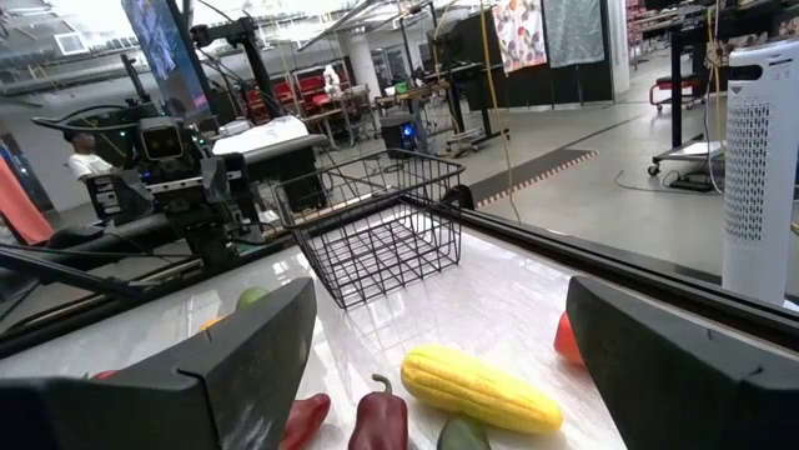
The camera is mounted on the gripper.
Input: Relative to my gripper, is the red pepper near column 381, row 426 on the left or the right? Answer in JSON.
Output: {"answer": "left"}
